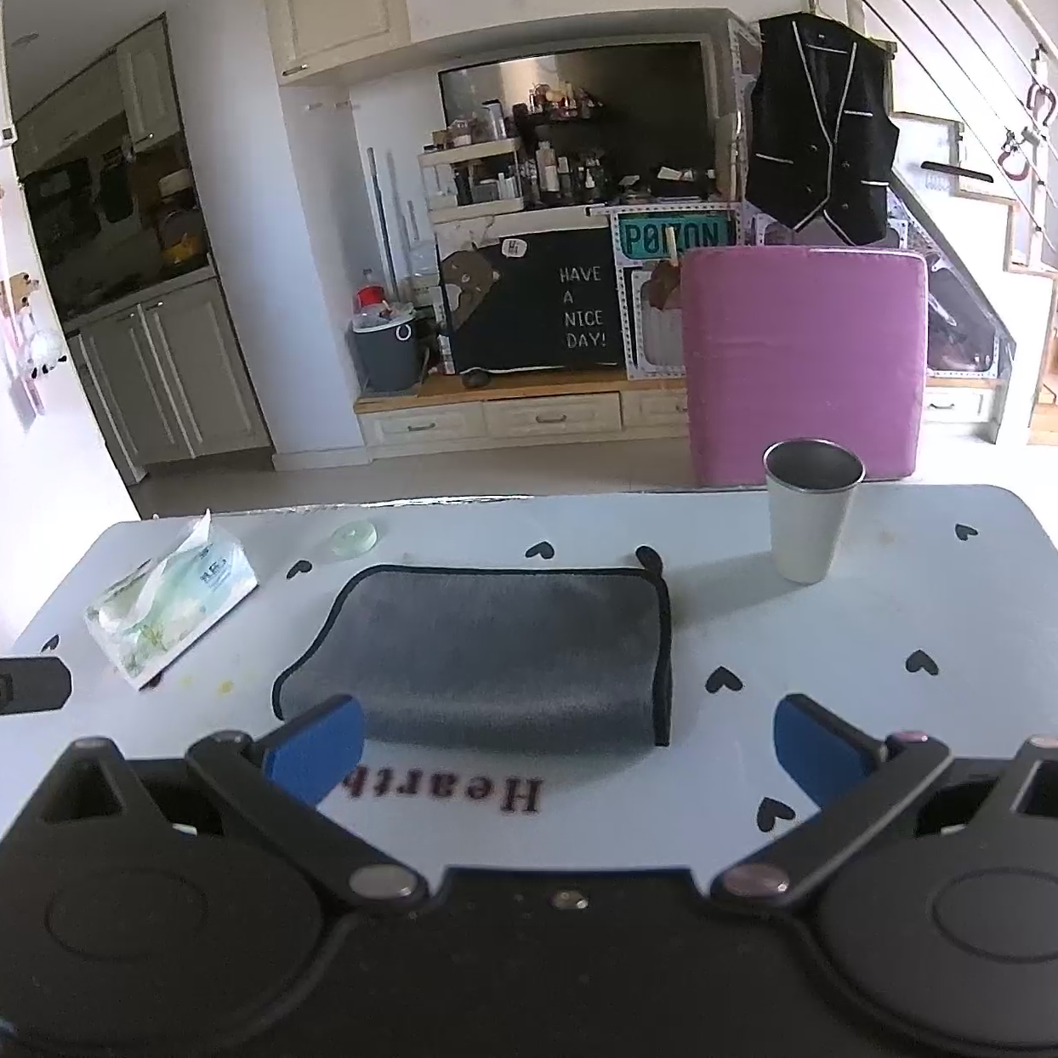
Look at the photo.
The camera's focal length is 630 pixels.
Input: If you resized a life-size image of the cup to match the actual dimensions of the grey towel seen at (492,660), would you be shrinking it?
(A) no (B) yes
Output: (A) no
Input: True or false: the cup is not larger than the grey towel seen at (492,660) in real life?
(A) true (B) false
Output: (A) true
